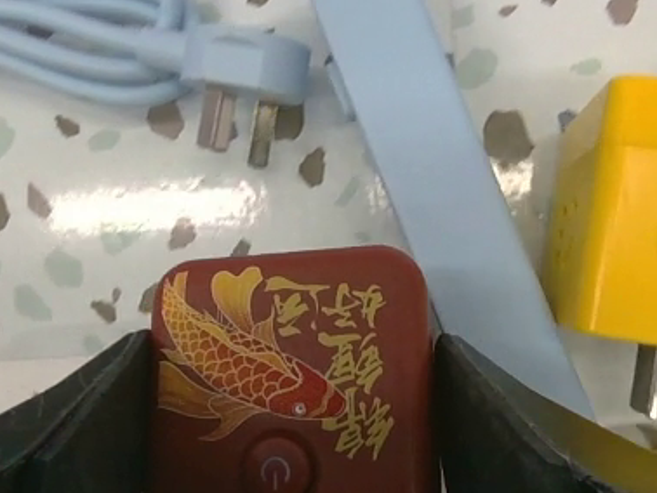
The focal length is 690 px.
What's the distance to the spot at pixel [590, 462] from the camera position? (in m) 0.080
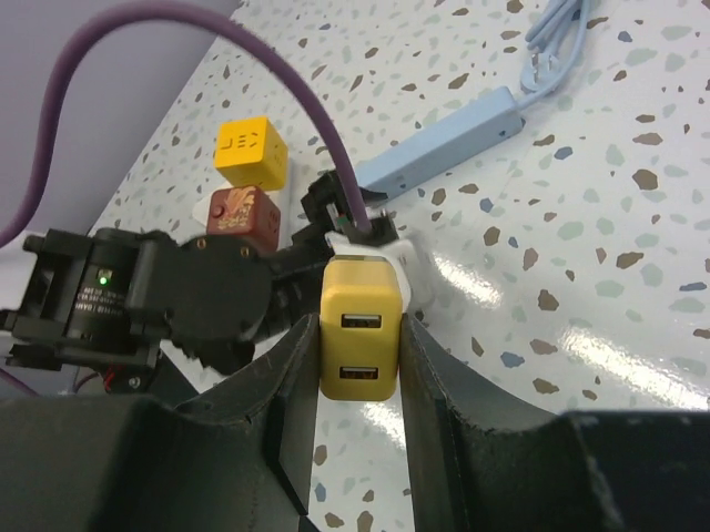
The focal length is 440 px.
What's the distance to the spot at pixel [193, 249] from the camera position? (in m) 0.219
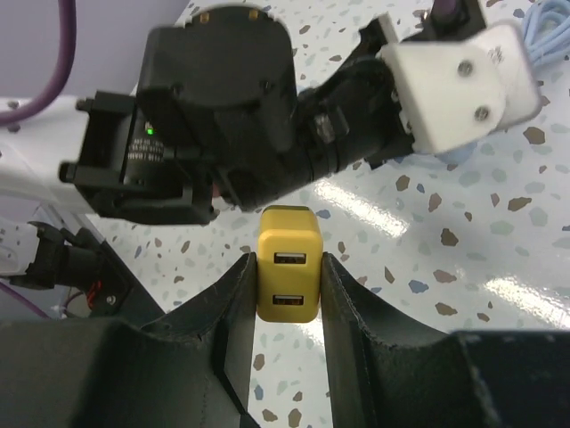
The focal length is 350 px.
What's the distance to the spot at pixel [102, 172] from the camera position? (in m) 0.195
